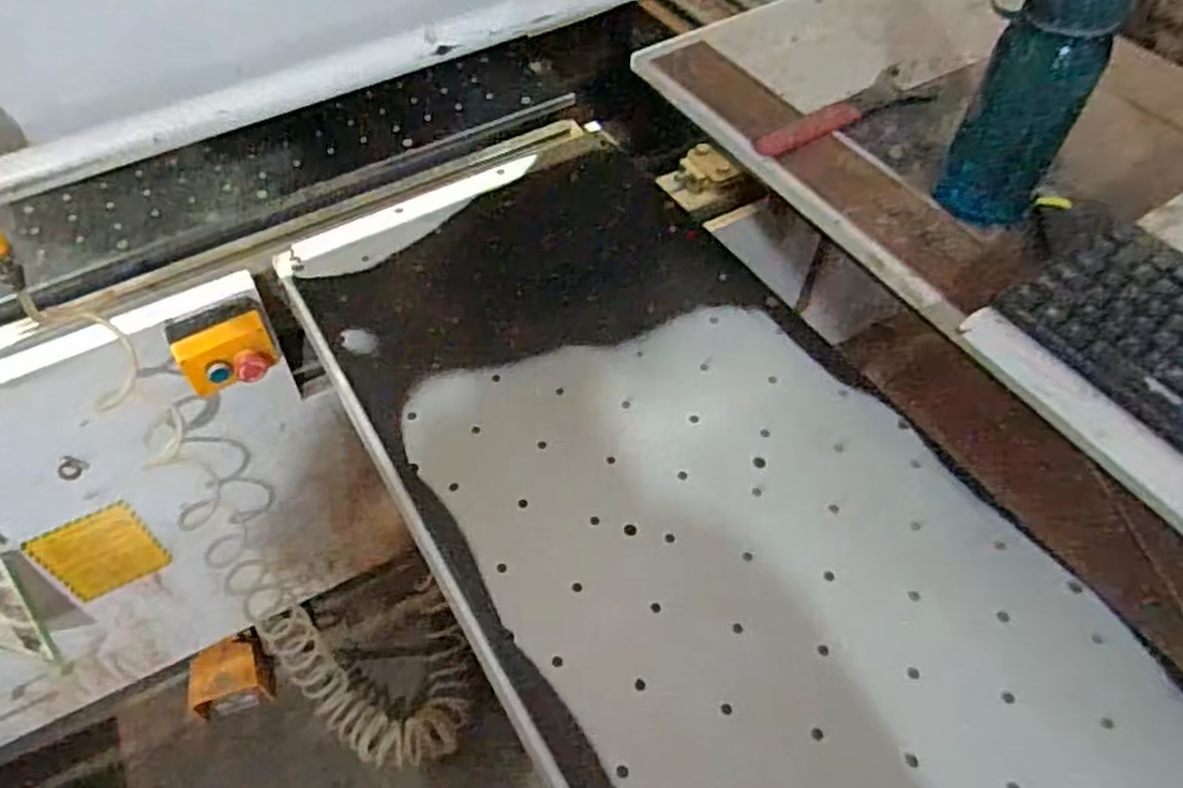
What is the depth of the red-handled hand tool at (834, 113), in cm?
88.1
